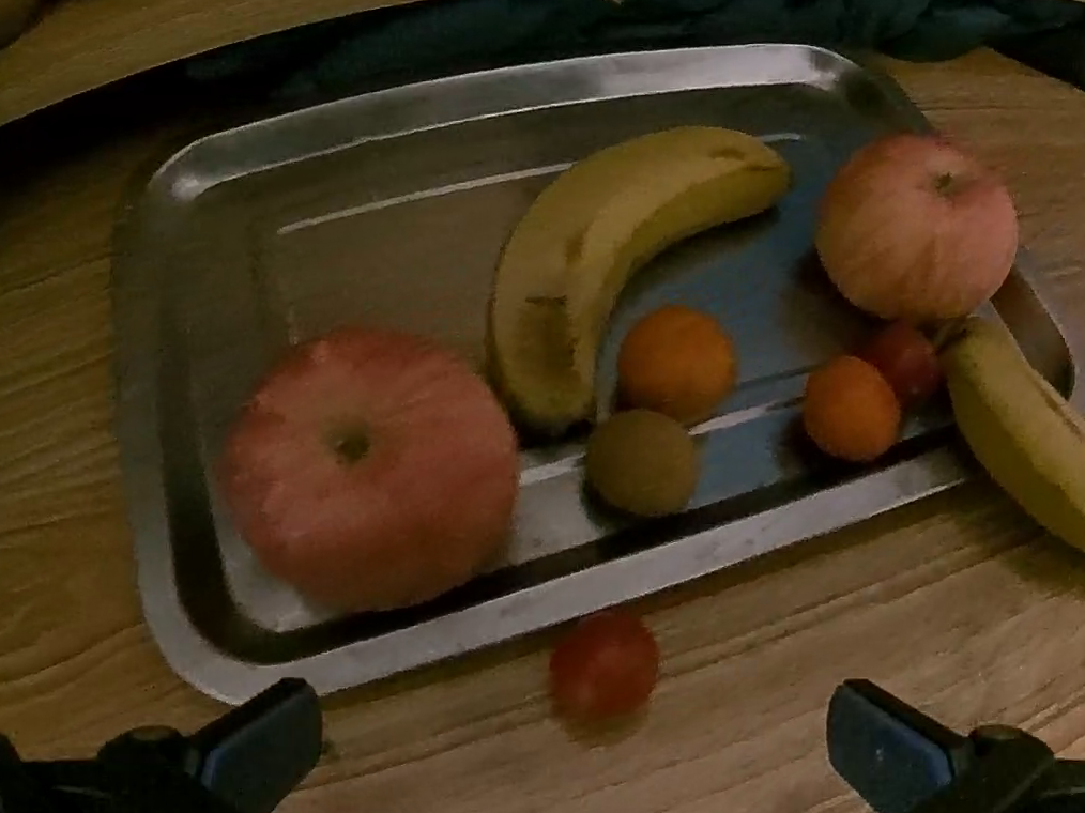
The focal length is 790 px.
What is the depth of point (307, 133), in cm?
24.4
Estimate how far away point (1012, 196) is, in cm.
27.9
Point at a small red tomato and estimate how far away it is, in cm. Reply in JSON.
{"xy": [604, 665], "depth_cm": 17.3}
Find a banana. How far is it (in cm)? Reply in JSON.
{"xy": [612, 257], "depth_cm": 21.3}
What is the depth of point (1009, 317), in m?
0.246
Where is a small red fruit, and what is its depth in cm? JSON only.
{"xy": [906, 361], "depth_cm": 21.1}
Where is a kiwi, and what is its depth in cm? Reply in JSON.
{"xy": [641, 462], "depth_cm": 19.3}
